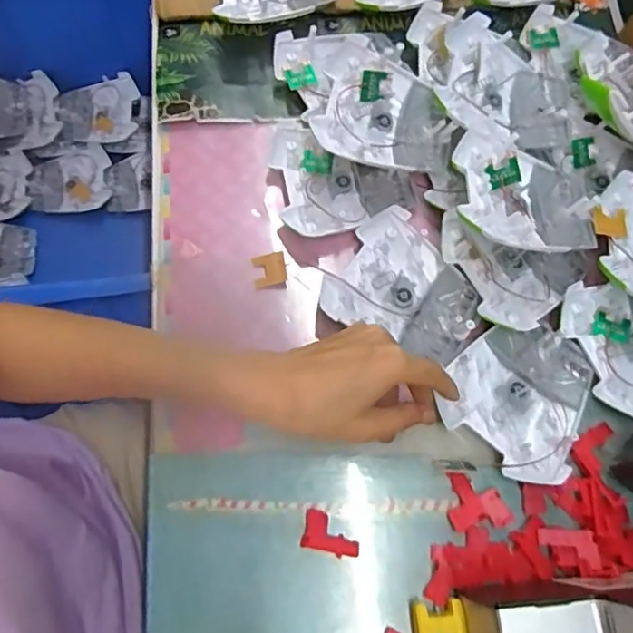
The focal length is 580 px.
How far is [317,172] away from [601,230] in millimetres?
215

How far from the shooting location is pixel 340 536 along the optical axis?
0.383 meters

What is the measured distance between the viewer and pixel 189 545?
14.87 inches

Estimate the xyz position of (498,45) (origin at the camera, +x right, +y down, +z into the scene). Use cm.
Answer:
(14.6, -21.7, 45.7)

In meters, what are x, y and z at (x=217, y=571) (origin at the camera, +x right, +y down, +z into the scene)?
(-0.062, 0.159, 0.374)

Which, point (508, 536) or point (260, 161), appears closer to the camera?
point (508, 536)

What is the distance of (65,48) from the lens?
735 mm

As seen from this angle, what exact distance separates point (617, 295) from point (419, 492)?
210 mm

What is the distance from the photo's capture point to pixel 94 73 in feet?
2.542

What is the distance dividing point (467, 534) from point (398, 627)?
2.78 inches

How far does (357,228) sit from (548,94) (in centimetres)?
19.2

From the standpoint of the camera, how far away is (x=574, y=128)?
475 mm

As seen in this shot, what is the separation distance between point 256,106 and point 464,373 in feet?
0.915

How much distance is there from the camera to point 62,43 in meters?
0.729

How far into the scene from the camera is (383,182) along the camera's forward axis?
0.460 m

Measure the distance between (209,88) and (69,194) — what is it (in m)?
0.377

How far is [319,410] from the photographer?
33.2cm

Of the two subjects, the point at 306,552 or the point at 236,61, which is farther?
the point at 236,61

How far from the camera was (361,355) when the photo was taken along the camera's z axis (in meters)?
0.338

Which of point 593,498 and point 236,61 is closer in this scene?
point 593,498

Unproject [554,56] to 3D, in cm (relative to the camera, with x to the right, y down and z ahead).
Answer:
(20.8, -22.7, 49.6)

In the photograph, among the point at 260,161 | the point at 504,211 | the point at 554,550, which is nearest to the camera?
the point at 554,550

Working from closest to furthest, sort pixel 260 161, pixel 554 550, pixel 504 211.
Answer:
pixel 554 550 → pixel 504 211 → pixel 260 161
